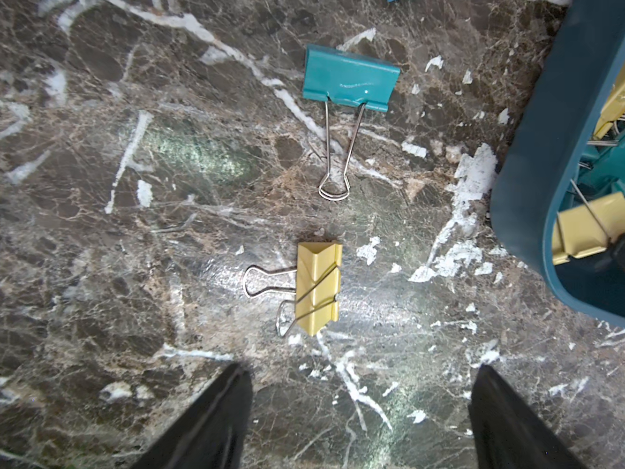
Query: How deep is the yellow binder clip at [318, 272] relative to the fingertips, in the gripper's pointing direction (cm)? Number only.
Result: 8.5
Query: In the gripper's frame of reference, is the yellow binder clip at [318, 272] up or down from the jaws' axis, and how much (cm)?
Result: down by 2.9
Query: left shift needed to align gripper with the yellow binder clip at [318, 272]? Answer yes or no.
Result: yes
